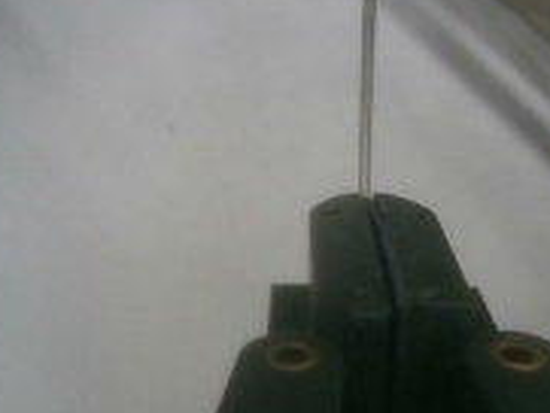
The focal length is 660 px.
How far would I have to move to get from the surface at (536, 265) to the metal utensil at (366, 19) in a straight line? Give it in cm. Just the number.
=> 8.5
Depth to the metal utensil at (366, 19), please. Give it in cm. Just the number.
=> 19.4
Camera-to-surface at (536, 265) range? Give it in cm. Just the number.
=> 17.1
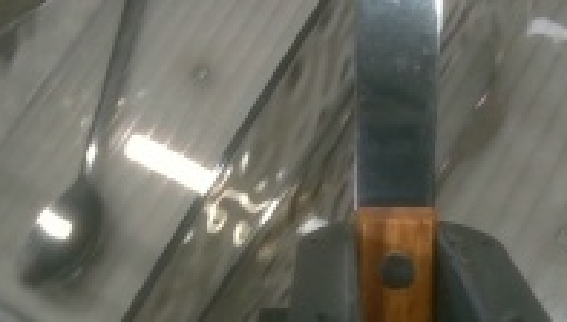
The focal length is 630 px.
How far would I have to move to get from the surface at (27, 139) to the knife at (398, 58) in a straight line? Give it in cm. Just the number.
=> 25.8
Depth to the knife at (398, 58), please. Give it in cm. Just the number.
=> 8.8
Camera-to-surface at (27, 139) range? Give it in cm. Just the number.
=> 30.7
